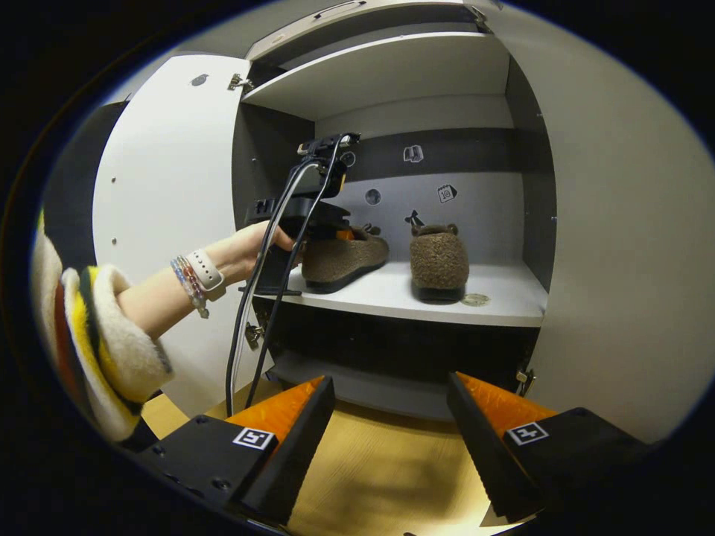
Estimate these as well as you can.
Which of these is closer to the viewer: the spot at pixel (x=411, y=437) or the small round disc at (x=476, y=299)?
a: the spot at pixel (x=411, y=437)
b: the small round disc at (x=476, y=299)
b
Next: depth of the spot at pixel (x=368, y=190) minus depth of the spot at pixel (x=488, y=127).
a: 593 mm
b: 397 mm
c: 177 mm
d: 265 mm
c
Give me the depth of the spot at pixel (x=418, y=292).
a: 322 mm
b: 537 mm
a
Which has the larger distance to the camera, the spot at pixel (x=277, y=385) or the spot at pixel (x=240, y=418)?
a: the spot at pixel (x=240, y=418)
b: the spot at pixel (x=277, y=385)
b
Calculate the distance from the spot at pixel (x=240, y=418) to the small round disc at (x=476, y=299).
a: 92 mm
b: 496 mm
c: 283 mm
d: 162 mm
c
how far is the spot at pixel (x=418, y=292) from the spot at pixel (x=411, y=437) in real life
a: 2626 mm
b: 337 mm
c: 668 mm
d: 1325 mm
b
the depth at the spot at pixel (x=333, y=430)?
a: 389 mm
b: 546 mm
a
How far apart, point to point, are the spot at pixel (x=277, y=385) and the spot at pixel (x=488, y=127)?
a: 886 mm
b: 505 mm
a
